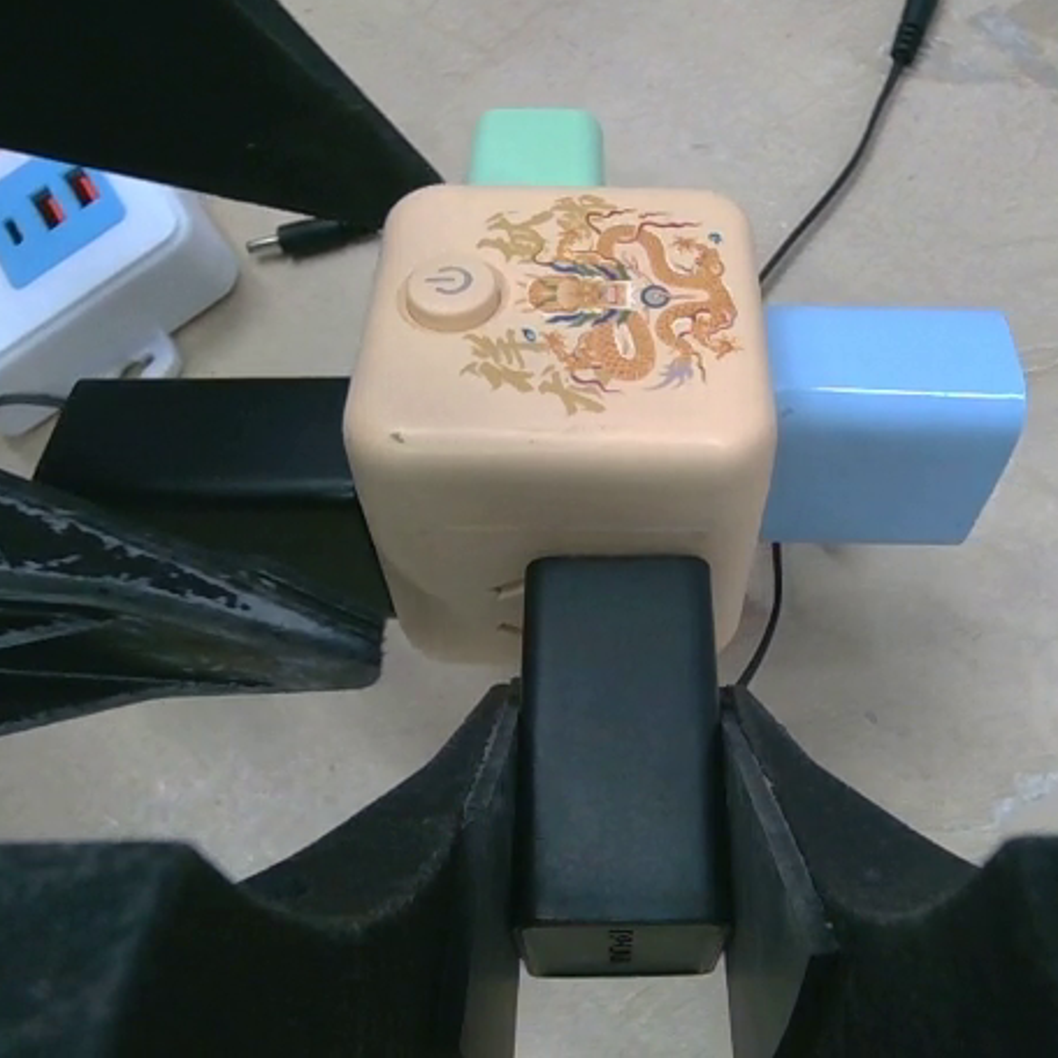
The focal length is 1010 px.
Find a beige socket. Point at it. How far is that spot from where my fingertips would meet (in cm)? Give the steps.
Where the fingertips would meet: at (625, 694), depth ≈ 14.8 cm
Beige socket: at (560, 402), depth ≈ 12.9 cm
Forward = object depth − fingertip depth = 12.9 − 14.8 = -1.9 cm
Right of the fingertips ≈ -0.8 cm
Down from the fingertips ≈ -4.1 cm
Distance = √(forward² + right² + down²) = √((-1.9)² + (-0.8)² + (-4.1)²) = 4.6 cm
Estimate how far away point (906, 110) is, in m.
0.265
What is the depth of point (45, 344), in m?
0.246
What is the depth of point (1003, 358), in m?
0.157
